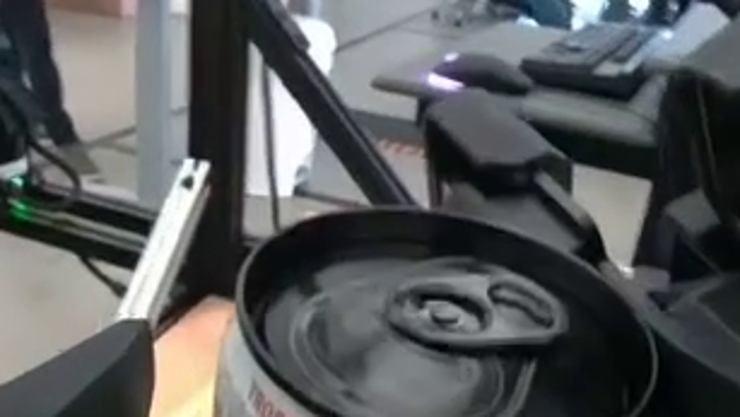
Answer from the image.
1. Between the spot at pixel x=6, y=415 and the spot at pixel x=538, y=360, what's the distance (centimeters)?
around 6.1 cm
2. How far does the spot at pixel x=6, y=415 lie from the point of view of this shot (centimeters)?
around 7.3 cm
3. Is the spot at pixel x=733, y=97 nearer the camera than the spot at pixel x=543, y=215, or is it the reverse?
the spot at pixel x=733, y=97
